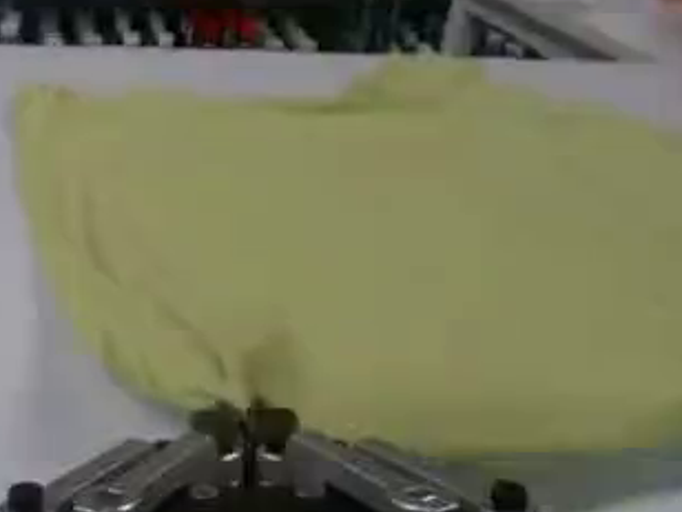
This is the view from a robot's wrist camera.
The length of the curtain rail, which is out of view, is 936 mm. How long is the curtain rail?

The curtain rail is 936 mm long.

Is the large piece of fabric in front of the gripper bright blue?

No, the fabric is a yellow-green colour, not blue.

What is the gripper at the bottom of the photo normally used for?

Grasping and moving objects

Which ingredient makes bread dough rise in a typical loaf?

Yeast

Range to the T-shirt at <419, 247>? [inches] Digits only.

16.6

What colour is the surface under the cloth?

The surface under the cloth is white.

